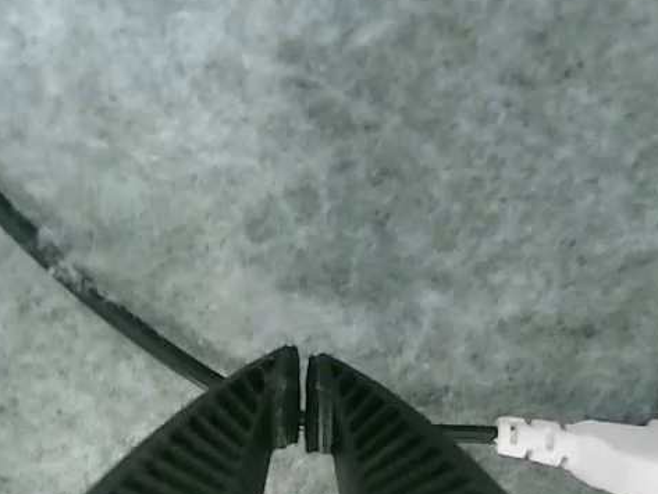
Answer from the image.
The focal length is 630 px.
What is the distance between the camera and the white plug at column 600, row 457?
13.2 cm.
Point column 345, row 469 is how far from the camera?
10.0 cm.
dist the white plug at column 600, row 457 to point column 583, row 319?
2.9 cm.
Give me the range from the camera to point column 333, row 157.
13.2 cm.
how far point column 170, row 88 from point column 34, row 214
4.2 cm.
